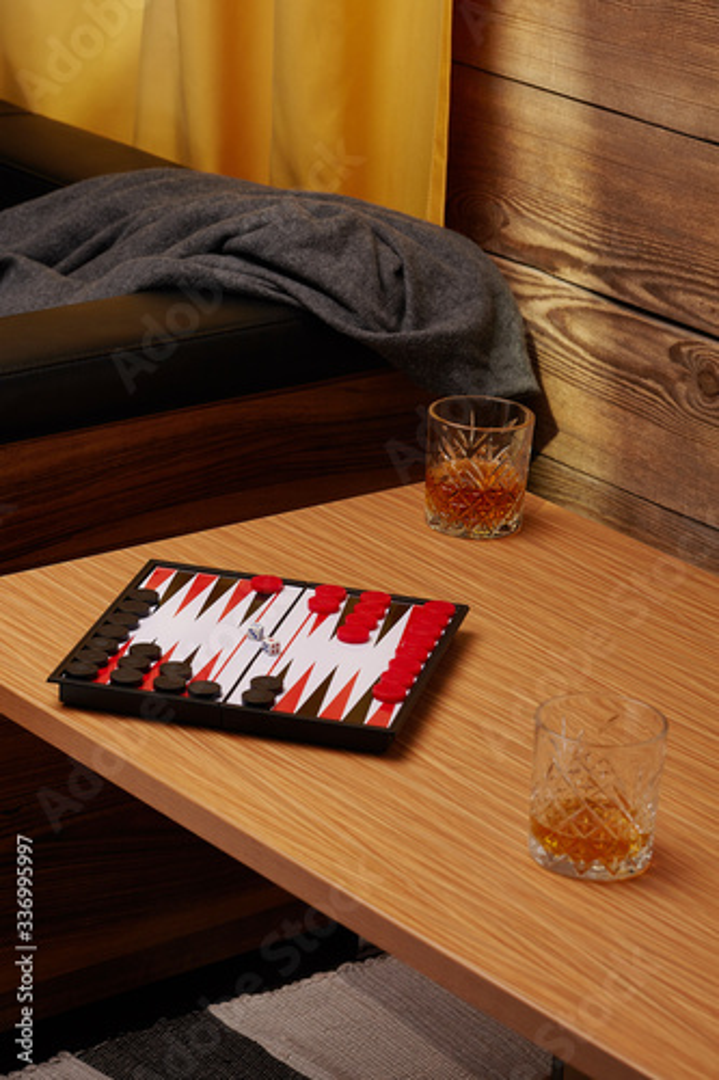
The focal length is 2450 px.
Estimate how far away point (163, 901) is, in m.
1.96
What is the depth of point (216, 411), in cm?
194.8
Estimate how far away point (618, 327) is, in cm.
200.8
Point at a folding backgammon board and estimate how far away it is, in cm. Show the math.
Location: (262, 655)
Opposite edges: (72, 651), (439, 659)
Apparent size = √((439 − 72)² + (659 − 651)²) = 367 px
Real size ≈ 22.2 cm
Distance from the camera = focal length × real size ÷ apparent size = 2450 × 22.2 ÷ 367 = 148.2 cm
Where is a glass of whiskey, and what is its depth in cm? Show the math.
Location: (594, 785)
Opposite edges: (588, 880), (603, 692)
Apparent size = √((603 − 588)² + (880 − 692)²) = 189 px
Real size ≈ 10.2 cm
Distance from the camera = focal length × real size ÷ apparent size = 2450 × 10.2 ÷ 189 = 132.2 cm
